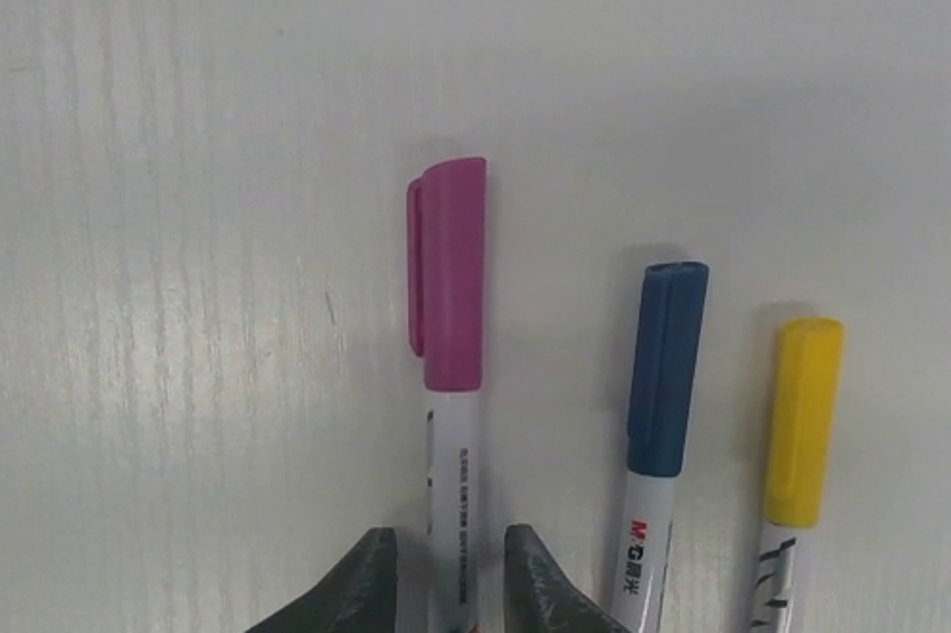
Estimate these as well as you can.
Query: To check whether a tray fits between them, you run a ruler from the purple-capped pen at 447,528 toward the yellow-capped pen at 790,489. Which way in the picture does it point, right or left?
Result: Right.
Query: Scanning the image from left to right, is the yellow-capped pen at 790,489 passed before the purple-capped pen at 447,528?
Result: No.
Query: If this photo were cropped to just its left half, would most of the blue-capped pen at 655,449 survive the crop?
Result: No.
